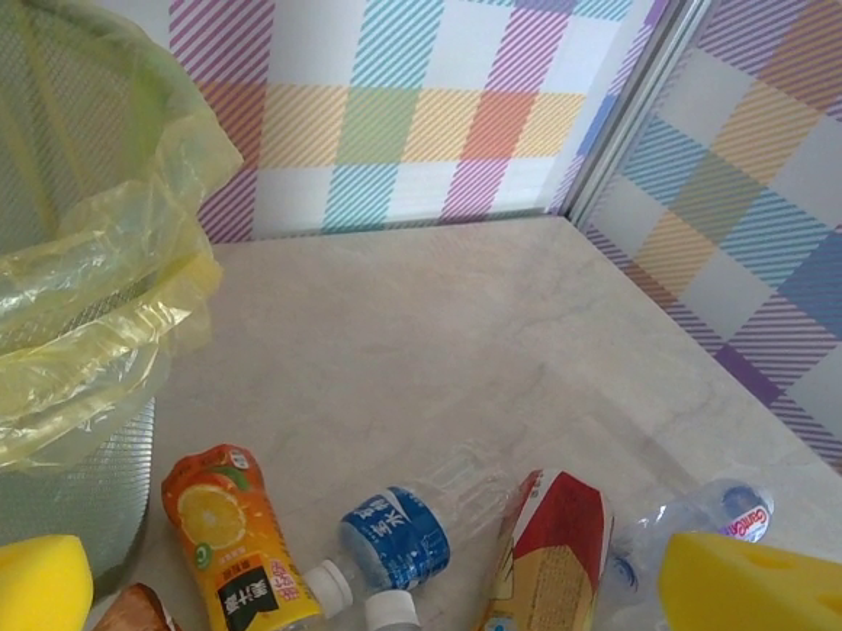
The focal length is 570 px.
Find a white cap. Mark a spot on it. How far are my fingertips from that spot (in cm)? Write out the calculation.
Where the fingertips would meet: pixel (374, 565), depth ≈ 9.3 cm
White cap: pixel (388, 608), depth ≈ 33.6 cm
Forward = object depth - fingertip depth = 33.6 - 9.3 = 24.3 cm
Right of the fingertips ≈ 1.1 cm
Down from the fingertips ≈ 11.8 cm
Total distance = sqrt(forward^2 + right^2 + down^2) = sqrt(24.3^2 + 1.1^2 + 11.8^2) = 27.0 cm
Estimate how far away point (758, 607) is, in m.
0.071
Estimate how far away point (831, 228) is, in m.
0.619
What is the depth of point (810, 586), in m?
0.070
